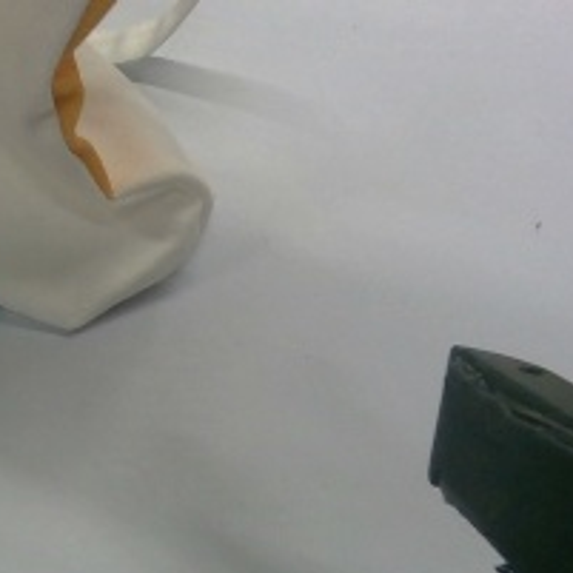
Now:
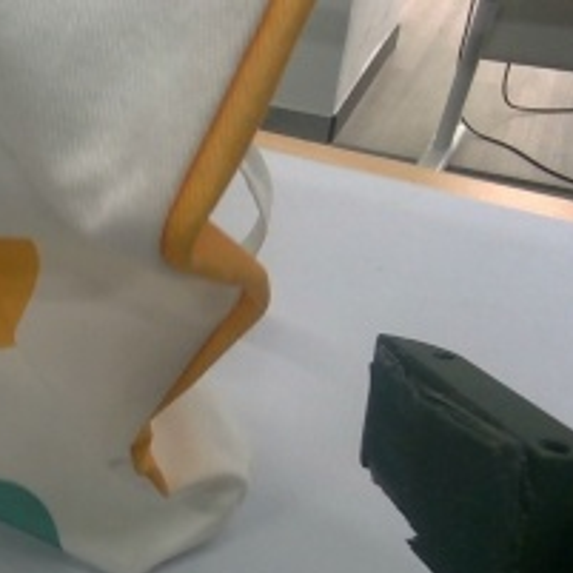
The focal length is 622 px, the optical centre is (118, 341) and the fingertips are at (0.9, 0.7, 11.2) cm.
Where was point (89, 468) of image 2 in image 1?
[1, 148]
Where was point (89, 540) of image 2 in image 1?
[20, 282]
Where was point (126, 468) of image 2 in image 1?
[51, 135]
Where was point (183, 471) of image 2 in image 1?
[129, 165]
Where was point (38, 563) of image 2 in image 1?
out of view
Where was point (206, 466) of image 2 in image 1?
[157, 159]
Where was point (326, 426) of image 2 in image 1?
[301, 171]
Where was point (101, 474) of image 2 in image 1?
[15, 148]
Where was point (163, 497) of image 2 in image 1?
[107, 198]
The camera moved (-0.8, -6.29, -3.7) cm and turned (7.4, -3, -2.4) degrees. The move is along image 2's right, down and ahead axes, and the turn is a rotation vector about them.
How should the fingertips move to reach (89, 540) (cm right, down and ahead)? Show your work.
In image 1: (20, 282)
Lens distortion: small
Without the rotation = (20, 282) rotated by (-7.4, 3, 2.4) degrees = (54, 359)
Parallax in y = 359 − 540 = -181 px
Pixels from centre = 359 − 341 = 18 px
Depth = (focal length × move down − pixels from centre × move ahead) ÷ parallax = (622 × (-6.29) − 18 × (-3.7)) ÷ (-181) = (-3912.38 − (-66.6)) ÷ (-181) = -3845.78 ÷ (-181) = 21.2 cm
Right of the camera = (x − centre x) × depth ÷ focal length = (89 − 118) × 21.2 ÷ 622 = -1.0 cm
Down from the camera = (y − centre y) × depth ÷ focal length = (540 − 341) × 21.2 ÷ 622 = 6.8 cm
Offset = (right, down, depth) − fingertips = (-1.0, 6.8, 21.2) − (0.9, 0.7, 11.2) = (-1.9, 6.1, 10.0) cm
If I closed now, would that point be between the fingertips? no
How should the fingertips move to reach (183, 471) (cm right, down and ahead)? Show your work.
In image 1: (129, 165)
Lens distortion: small
Without the rotation = (129, 165) rotated by (-7.4, 3, 2.4) degrees = (166, 250)
Parallax in y = 250 − 471 = -221 px
Pixels from centre = 250 − 341 = -91 px
Depth = (focal length × move down − pixels from centre × move ahead) ÷ parallax = (622 × (-6.29) − (-91) × (-3.7)) ÷ (-221) = (-3912.38 − 336.7) ÷ (-221) = -4249.08 ÷ (-221) = 19.2 cm
Right of the camera = (x − centre x) × depth ÷ focal length = (183 − 118) × 19.2 ÷ 622 = 2.0 cm
Down from the camera = (y − centre y) × depth ÷ focal length = (471 − 341) × 19.2 ÷ 622 = 4.0 cm
Offset = (right, down, depth) − fingertips = (2.0, 4.0, 19.2) − (0.9, 0.7, 11.2) = (1.1, 3.3, 8.0) cm
If I closed now, would that point be between the fingertips? no
